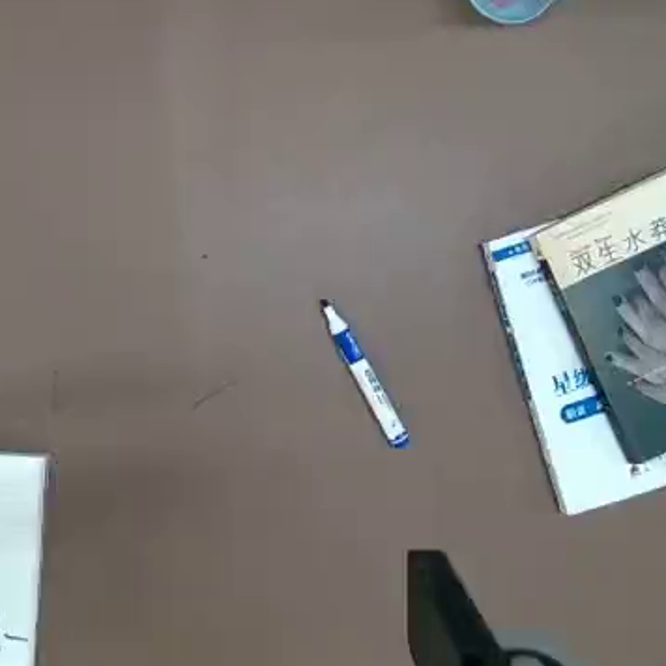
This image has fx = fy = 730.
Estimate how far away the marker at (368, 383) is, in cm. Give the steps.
Actual size ≈ 13.8 cm
Opposite edges: (323, 299), (402, 446)
Apparent size = √((402 - 323)² + (446 - 299)²) = 167 px
Depth = focal length · actual size / apparent size = 730 · 13.8 / 167 = 60.3 cm
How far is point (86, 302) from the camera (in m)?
0.60
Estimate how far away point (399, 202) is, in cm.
60.7
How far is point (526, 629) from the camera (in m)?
0.61
